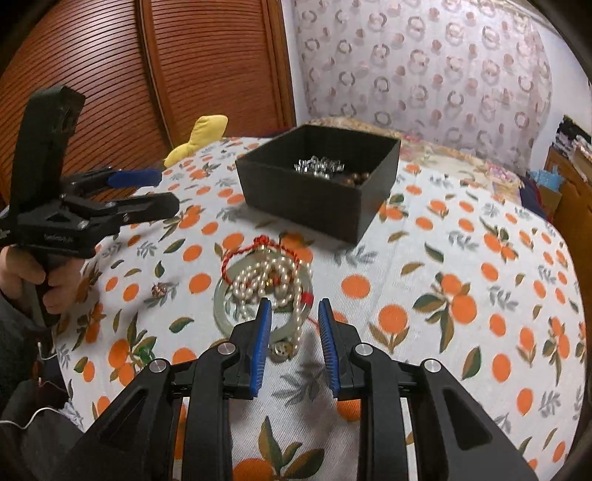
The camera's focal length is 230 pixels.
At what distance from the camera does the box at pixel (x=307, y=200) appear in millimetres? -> approx. 183 millimeters
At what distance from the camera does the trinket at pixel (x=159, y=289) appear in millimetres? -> approx. 175 millimeters
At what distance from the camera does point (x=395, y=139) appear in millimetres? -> approx. 209 millimeters
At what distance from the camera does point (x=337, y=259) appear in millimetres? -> approx. 179 millimeters
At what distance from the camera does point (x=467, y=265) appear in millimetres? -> approx. 156 millimeters
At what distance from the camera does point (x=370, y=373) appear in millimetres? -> approx. 63 millimeters
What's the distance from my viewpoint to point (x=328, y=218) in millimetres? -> approx. 183 millimeters
